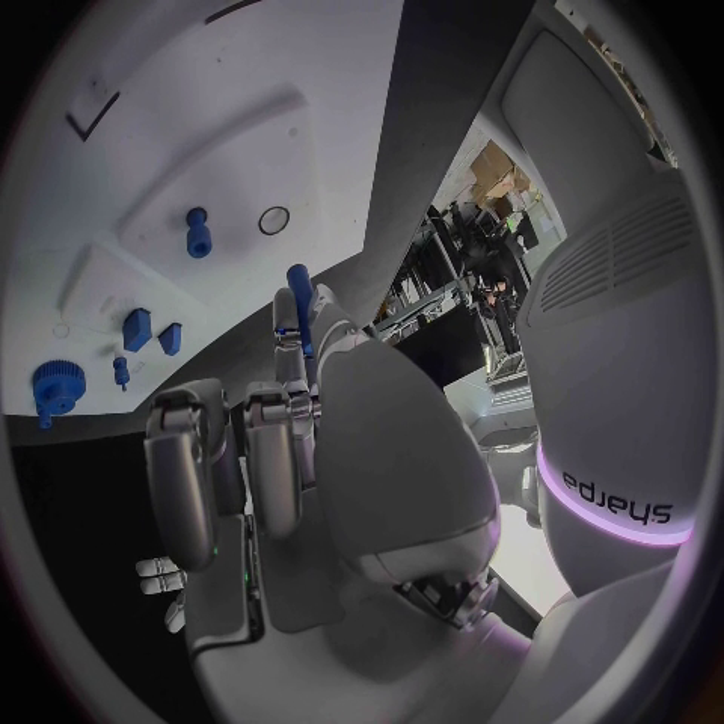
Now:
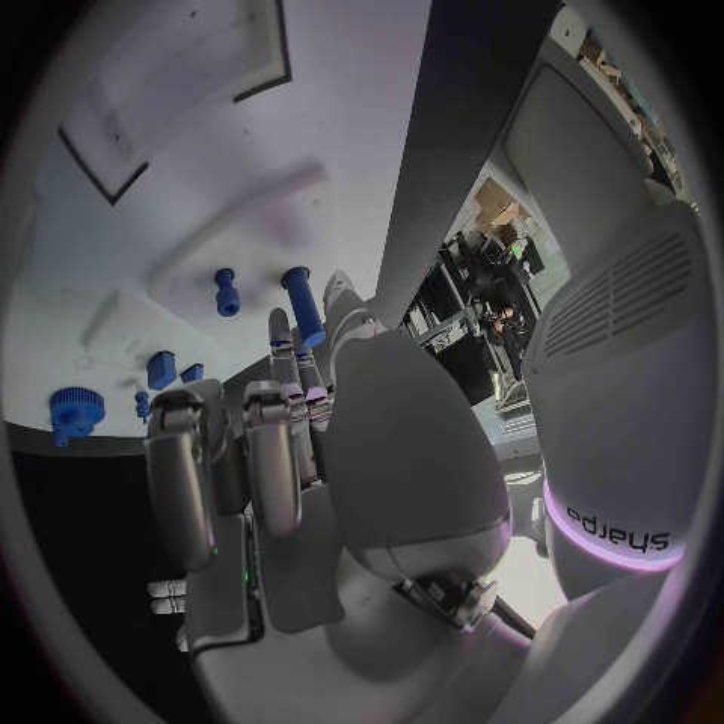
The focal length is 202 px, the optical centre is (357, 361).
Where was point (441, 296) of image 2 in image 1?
[433, 265]
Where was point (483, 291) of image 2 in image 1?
[476, 263]
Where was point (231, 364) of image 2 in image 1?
[212, 325]
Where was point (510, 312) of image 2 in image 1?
[503, 286]
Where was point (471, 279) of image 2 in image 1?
[465, 250]
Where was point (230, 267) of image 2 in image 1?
[202, 207]
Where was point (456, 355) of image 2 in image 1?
[447, 325]
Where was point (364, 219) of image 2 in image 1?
[347, 158]
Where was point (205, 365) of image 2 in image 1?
[184, 325]
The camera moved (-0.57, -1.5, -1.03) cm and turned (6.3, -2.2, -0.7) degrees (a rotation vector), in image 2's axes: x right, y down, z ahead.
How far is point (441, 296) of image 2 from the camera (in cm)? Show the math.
Match in image 1: (433, 265)
Lens distortion: too large to triangulate
Depth ≈ 134.2 cm
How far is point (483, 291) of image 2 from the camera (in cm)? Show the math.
Match in image 1: (476, 263)
Lens distortion: too large to triangulate
Depth ≈ 231.9 cm
